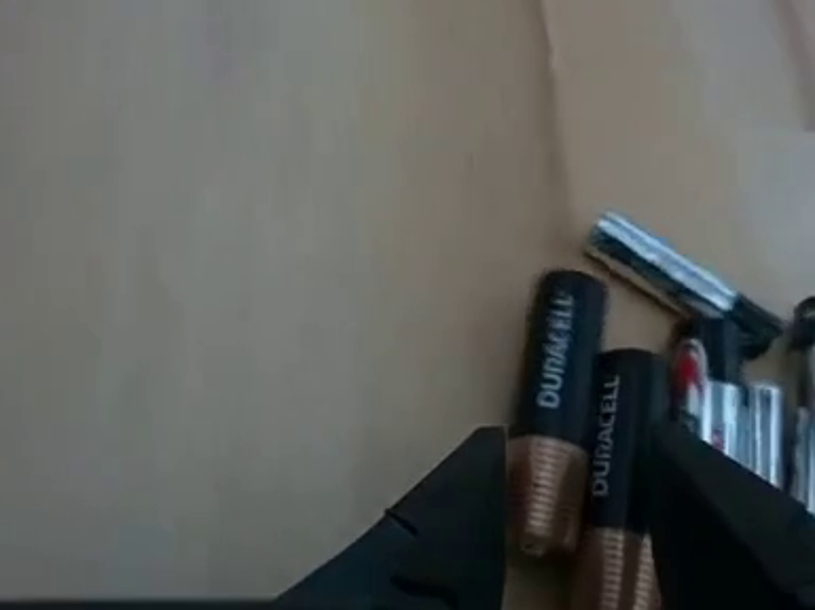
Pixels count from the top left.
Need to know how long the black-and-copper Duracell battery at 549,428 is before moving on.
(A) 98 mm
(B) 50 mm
B
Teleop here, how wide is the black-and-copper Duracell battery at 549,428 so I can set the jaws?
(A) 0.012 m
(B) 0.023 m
A
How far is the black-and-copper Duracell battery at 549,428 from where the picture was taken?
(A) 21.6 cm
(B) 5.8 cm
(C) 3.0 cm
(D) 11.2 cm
D
